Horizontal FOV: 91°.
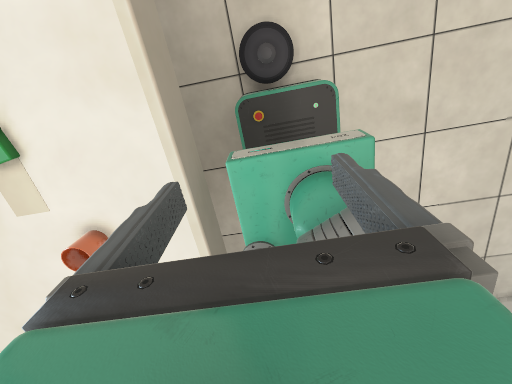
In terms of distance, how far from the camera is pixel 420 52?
4.094 feet

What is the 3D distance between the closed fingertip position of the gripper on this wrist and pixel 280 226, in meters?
0.386

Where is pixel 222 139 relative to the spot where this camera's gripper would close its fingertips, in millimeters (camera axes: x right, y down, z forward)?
(-193, -296, 1266)

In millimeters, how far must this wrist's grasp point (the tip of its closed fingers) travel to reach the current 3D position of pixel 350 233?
202

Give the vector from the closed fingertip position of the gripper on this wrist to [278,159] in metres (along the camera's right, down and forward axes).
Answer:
(0.044, -0.057, 0.309)

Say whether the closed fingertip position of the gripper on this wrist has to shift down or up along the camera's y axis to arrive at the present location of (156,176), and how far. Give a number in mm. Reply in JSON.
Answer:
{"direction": "up", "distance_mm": 32}

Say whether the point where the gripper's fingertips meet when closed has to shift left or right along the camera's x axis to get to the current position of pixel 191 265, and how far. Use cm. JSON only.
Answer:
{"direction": "left", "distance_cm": 1.9}

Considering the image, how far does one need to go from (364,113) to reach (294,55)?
48.6 cm

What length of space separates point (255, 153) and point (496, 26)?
4.945 feet

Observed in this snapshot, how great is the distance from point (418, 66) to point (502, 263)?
5.049 ft

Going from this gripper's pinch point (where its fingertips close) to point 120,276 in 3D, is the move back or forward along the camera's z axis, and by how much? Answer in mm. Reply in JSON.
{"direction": "back", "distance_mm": 109}

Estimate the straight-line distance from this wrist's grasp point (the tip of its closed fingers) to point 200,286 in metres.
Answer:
0.124

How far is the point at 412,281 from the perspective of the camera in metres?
0.056

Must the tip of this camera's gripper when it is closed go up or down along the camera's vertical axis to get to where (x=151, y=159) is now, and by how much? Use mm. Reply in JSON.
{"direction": "up", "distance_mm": 72}

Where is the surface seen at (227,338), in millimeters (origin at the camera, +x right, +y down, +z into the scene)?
(-6, 29, 50)

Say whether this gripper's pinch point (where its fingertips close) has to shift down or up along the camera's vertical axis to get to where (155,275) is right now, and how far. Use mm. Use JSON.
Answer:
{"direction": "down", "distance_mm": 31}

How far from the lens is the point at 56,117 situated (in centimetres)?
57.3

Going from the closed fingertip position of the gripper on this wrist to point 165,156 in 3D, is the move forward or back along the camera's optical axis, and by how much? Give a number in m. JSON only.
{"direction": "forward", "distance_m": 0.420}

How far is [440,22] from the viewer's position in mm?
1195

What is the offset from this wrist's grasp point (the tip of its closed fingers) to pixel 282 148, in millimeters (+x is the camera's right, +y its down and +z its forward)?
(54, -81, 323)
